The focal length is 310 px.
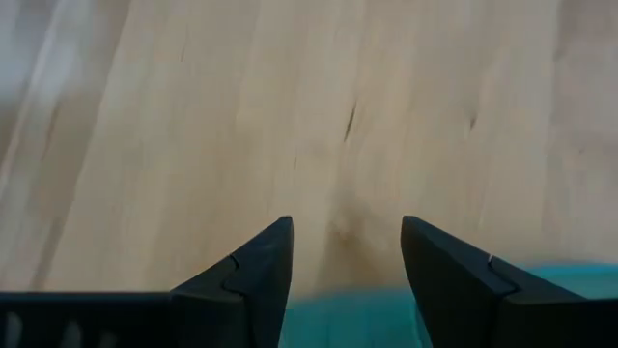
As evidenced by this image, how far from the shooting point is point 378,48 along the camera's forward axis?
246mm

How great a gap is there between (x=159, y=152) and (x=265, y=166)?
9.5 cm

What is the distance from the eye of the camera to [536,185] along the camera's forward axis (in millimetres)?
210

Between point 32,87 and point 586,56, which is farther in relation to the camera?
point 32,87

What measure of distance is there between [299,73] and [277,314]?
0.210 m

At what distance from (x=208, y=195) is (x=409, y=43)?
0.653 ft

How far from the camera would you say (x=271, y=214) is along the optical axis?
0.779 ft

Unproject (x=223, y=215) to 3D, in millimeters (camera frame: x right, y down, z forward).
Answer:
(-69, 29, 244)

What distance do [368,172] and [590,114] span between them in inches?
6.11

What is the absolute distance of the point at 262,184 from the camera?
0.243 m

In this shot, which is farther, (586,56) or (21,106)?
(21,106)

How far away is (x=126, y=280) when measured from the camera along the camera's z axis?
248 mm

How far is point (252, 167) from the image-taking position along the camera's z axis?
24.7cm

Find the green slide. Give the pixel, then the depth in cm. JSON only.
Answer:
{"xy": [349, 317], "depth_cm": 21.5}

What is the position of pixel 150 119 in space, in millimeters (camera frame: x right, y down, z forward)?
(-141, -51, 271)

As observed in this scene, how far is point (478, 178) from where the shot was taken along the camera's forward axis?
0.217 meters

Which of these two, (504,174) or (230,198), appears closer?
(504,174)

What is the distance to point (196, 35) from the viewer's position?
0.278m
